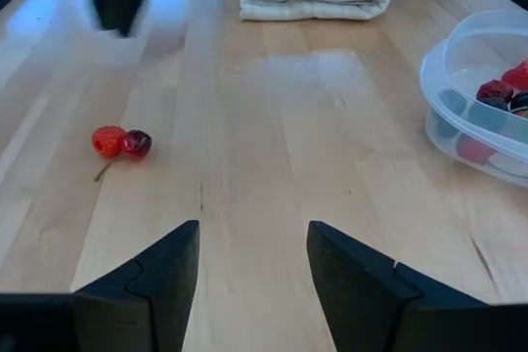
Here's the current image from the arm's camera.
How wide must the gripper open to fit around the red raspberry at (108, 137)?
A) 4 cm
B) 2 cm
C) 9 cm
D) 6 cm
B
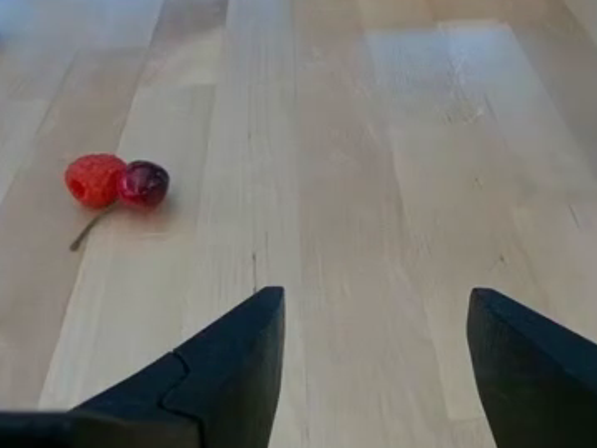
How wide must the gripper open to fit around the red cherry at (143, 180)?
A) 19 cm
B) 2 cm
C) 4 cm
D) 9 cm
B
